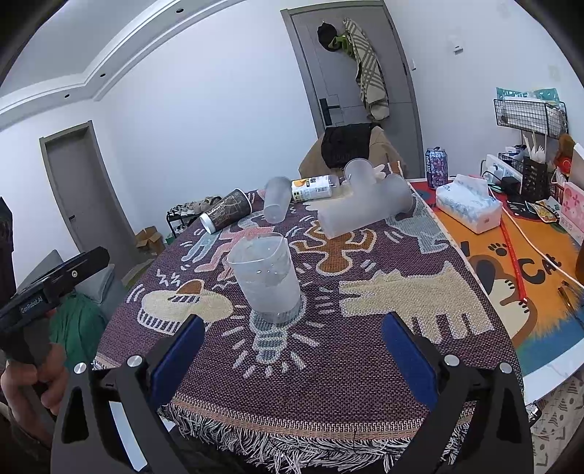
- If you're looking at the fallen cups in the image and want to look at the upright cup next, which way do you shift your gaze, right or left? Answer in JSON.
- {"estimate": "left"}
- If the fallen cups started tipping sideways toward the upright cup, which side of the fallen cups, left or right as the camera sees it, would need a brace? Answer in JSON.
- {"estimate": "left"}
